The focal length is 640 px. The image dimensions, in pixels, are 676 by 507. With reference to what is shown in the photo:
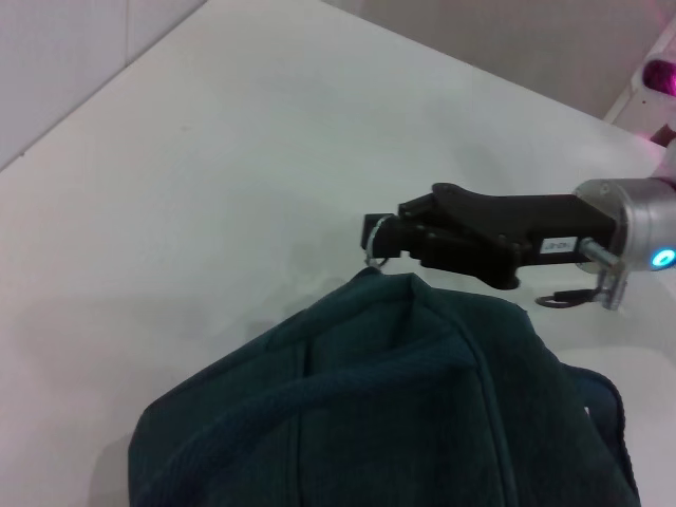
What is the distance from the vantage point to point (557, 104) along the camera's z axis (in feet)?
2.259

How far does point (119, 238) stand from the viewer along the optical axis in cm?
42.7

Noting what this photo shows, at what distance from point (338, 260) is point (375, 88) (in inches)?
9.00

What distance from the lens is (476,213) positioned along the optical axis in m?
0.364

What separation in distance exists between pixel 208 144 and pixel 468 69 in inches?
12.64

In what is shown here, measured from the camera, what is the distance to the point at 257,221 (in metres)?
0.470

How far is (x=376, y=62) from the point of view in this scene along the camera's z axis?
0.648 meters

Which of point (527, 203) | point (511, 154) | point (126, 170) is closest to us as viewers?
point (527, 203)

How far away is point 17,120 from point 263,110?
0.199m

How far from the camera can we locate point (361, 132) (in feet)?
1.874

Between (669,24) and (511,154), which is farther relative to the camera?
(669,24)

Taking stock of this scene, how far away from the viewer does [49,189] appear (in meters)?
0.436

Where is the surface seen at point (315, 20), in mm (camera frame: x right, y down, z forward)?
(-16, -244, 667)

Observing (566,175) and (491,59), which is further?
(491,59)

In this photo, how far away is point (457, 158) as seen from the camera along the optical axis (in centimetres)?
58.3

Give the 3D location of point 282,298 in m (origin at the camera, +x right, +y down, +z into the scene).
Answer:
(-0.033, 0.028, 0.431)
